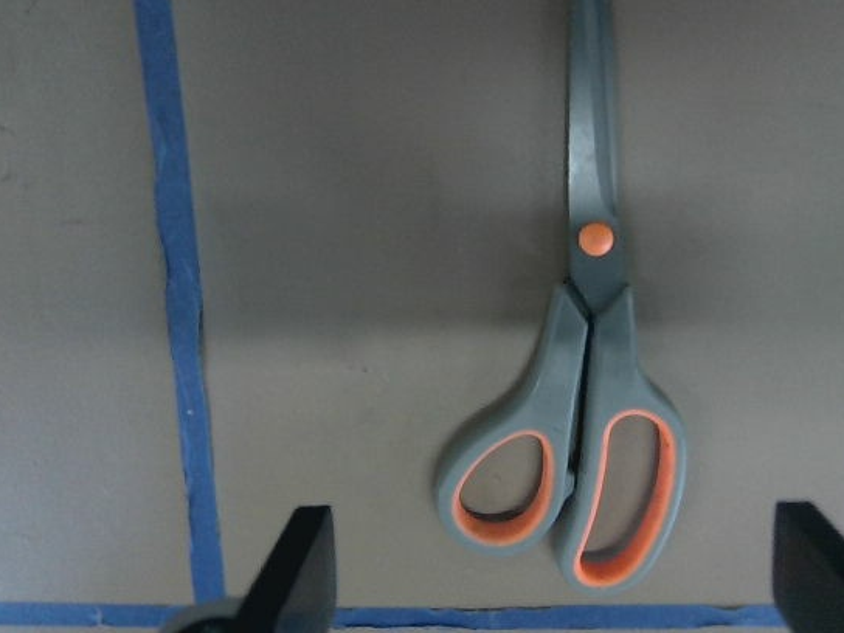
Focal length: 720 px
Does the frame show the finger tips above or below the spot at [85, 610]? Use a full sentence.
In the frame, the finger tips are above the spot at [85, 610].
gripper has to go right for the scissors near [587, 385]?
Yes.
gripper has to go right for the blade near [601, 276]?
Yes.
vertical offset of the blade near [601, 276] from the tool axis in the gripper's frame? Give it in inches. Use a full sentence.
The up/down move of the end effector in its own frame that lines it up with the blade near [601, 276] is 1.9 inches up.
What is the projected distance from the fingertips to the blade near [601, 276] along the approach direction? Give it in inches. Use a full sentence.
Moving straight along its axis, the tool tip reaches the level of the blade near [601, 276] after 2.3 inches.
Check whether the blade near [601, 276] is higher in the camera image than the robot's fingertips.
Yes.
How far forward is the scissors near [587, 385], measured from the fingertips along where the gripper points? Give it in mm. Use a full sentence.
Moving straight along its axis, the tool tip reaches the level of the scissors near [587, 385] after 66 millimetres.
